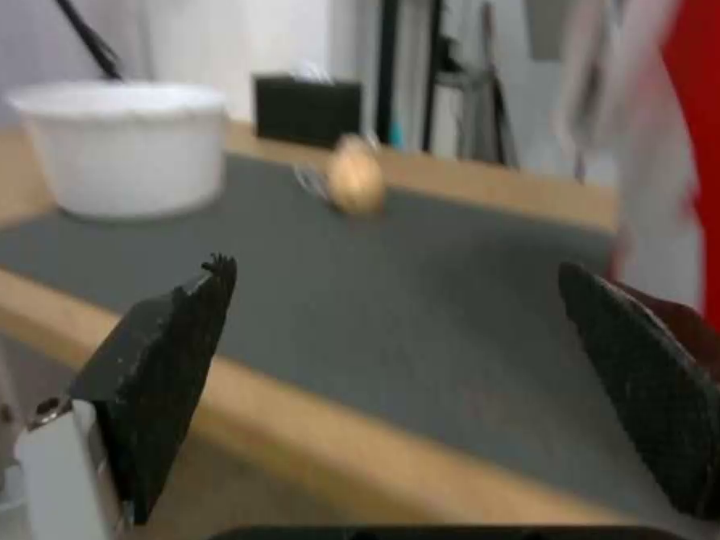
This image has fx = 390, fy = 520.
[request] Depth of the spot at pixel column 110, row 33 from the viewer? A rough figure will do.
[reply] Roughly 103 cm
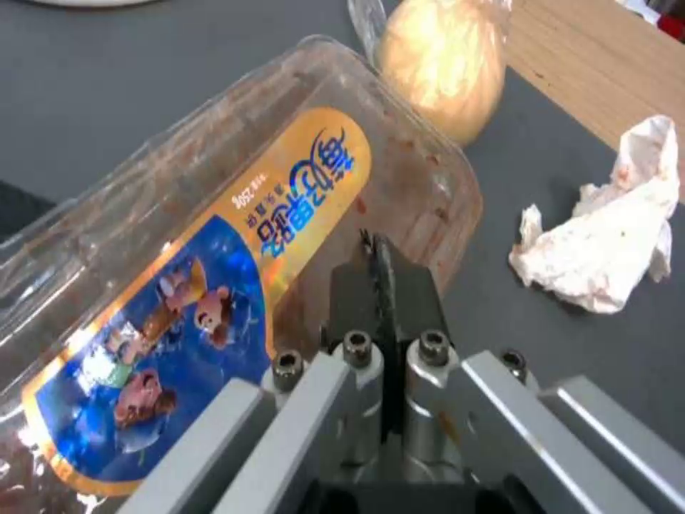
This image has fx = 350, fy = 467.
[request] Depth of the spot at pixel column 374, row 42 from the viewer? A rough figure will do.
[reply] Roughly 25 cm
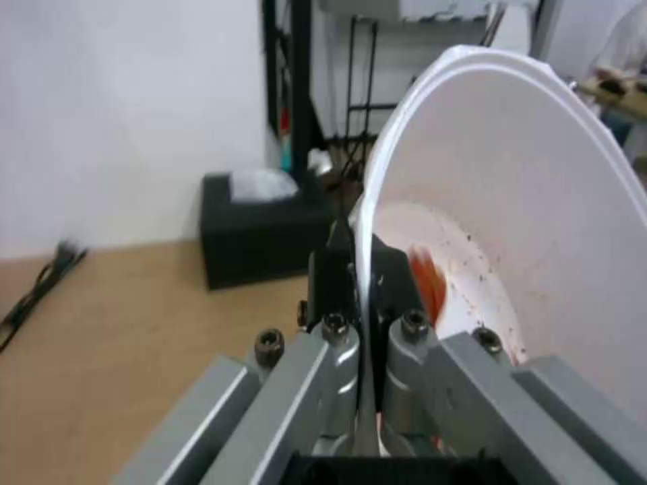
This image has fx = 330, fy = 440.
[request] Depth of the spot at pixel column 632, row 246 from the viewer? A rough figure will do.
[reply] Roughly 20 cm
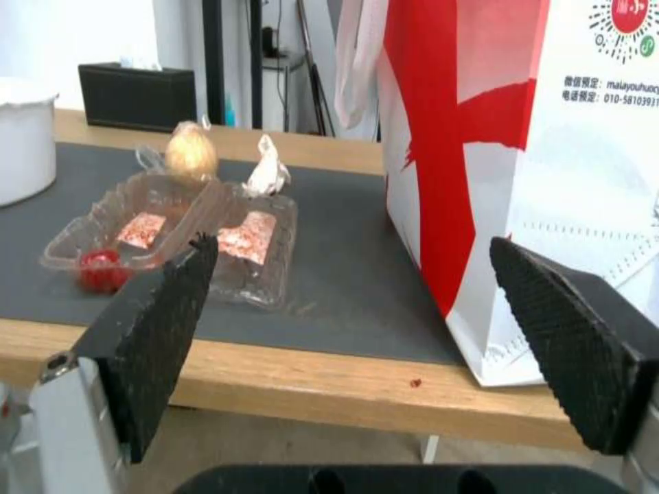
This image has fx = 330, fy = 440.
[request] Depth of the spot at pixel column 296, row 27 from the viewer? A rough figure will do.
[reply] Roughly 268 cm
